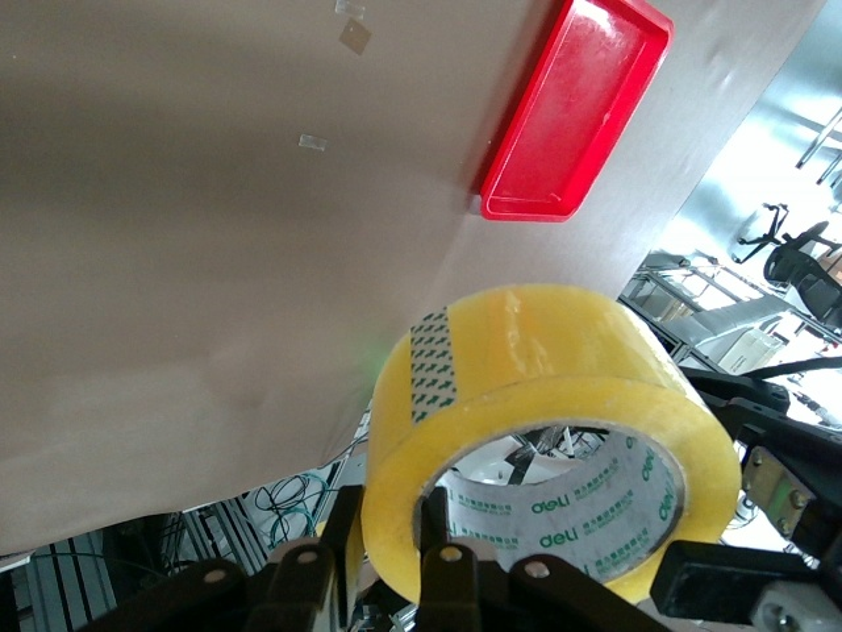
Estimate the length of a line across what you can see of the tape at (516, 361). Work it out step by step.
True size ~ 9.7 cm
Edges: (370, 442), (732, 444)
Size in pixels = sqrt((732 - 370)**2 + (444 - 442)**2) = 362 px
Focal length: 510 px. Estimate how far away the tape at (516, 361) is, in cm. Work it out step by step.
Depth = focal length * true size / size in pixels = 510 * 9.7 / 362 = 13.7 cm
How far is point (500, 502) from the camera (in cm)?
19.7
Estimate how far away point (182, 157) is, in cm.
47.4
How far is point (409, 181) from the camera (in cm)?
67.4
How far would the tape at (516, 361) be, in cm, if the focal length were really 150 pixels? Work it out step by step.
Depth = focal length * true size / size in pixels = 150 * 9.7 / 362 = 4.0 cm
